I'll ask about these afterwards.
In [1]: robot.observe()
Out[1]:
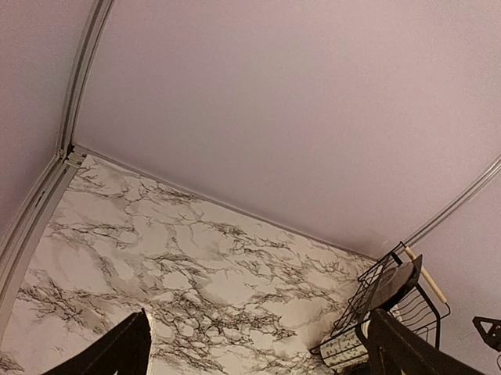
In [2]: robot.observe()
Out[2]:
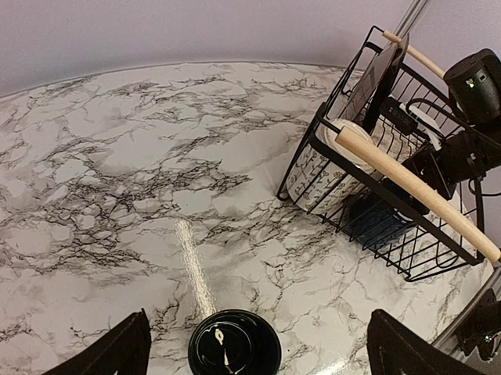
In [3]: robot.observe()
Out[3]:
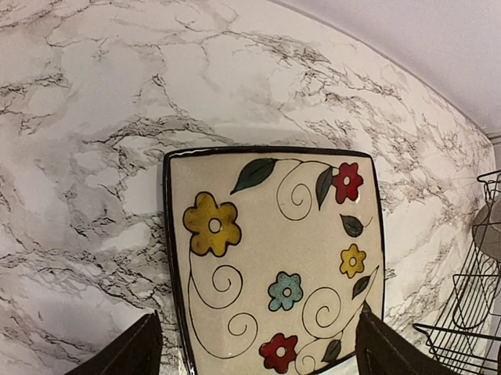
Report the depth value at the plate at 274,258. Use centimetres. 21.5 cm
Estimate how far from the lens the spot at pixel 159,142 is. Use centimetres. 19.8 cm
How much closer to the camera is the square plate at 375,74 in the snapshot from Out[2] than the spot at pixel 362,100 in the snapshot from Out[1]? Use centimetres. 14.6 cm
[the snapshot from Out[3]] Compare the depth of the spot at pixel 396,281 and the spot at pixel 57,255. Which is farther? the spot at pixel 396,281
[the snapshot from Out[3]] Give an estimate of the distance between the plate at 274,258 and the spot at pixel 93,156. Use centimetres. 16.8 cm
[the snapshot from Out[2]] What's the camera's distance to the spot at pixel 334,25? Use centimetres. 57.9 cm
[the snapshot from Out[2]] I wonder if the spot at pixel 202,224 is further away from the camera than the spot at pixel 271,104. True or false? false
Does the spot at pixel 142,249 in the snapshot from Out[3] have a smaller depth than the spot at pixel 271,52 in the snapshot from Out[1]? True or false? true
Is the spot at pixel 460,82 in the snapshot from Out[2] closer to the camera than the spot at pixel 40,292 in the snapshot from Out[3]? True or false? false
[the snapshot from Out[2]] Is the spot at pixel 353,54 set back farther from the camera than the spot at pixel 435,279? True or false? true
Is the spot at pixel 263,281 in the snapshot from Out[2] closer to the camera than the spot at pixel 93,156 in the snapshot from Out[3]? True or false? false
